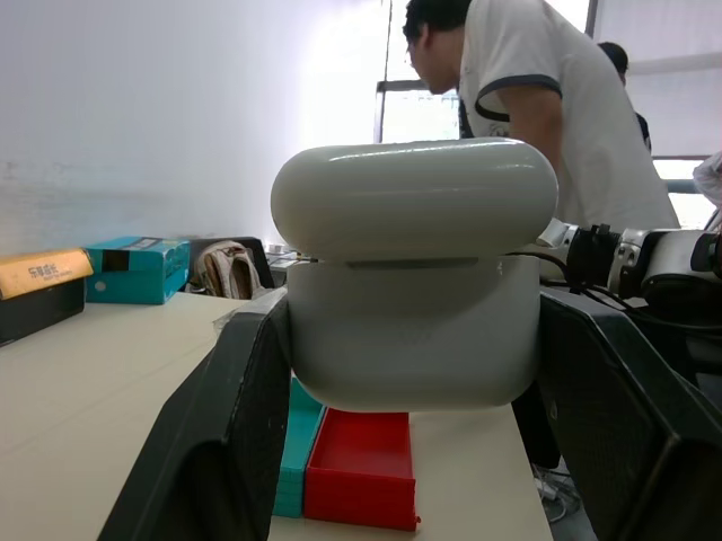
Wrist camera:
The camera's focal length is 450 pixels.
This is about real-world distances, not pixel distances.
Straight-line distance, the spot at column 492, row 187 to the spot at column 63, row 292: 79 cm.
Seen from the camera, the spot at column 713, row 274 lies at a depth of 32 cm.
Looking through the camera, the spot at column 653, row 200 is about 79 cm away.
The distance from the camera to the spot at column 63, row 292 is 70 cm.
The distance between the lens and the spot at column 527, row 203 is 7 cm.
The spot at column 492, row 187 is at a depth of 7 cm.
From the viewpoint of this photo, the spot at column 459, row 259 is 8 cm away.
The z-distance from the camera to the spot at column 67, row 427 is 39 cm.
